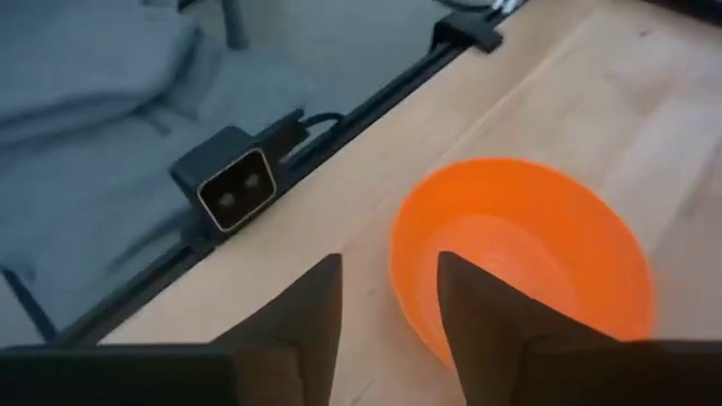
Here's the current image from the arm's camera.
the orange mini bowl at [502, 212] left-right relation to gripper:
Right
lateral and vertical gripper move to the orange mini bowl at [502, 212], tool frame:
75 mm to the right / 24 mm down
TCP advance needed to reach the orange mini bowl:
107 mm
